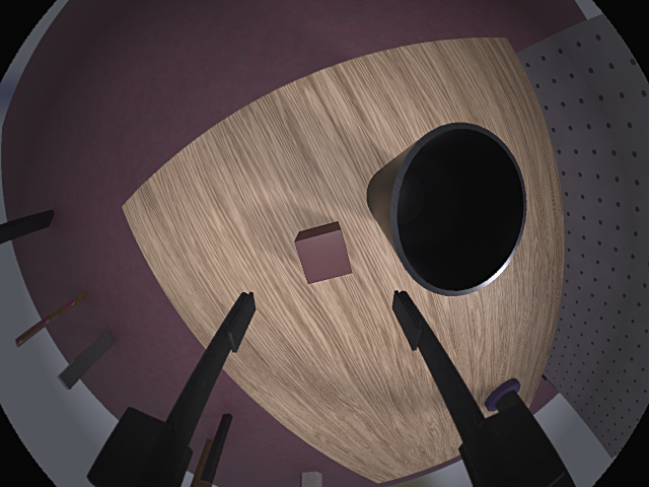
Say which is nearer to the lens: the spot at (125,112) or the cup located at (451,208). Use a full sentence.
Of the spot at (125,112) and the cup located at (451,208), nearest the camera position is the cup located at (451,208).
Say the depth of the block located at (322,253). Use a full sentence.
Measured from the camera, the block located at (322,253) is 17.3 centimetres away.
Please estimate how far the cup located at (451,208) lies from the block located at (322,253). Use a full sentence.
The straight-line distance between the cup located at (451,208) and the block located at (322,253) is 10.7 centimetres.
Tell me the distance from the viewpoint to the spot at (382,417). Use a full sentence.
The camera sees the spot at (382,417) at a depth of 28.9 centimetres.
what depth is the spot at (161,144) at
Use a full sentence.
Relative to the camera, the spot at (161,144) sits at a depth of 82.2 centimetres.
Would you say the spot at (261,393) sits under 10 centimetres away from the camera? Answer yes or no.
no
